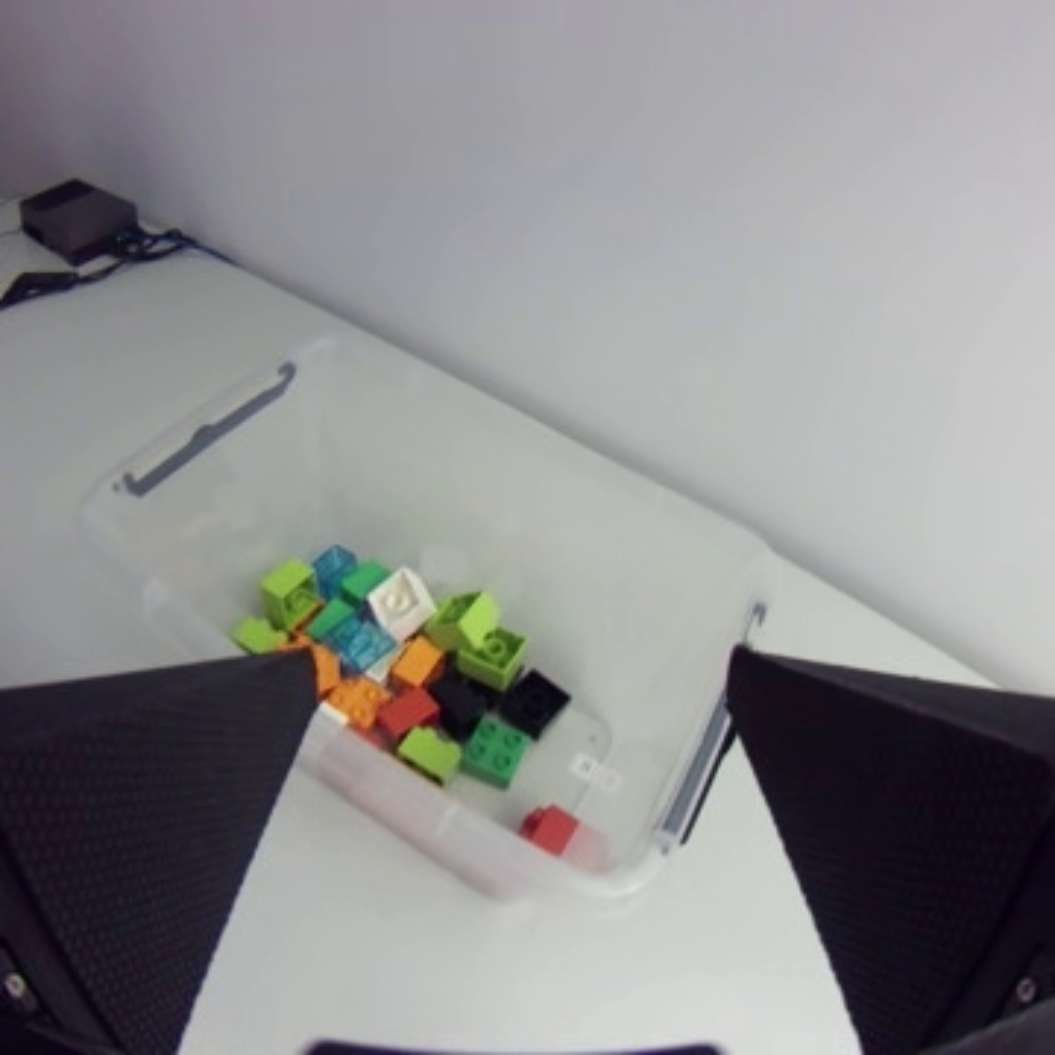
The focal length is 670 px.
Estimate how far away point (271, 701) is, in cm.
8.7
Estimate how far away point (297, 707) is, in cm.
9.6
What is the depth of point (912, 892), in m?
0.052
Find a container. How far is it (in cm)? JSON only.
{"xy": [353, 452], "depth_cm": 39.2}
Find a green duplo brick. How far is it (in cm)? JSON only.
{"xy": [461, 619], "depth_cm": 37.2}
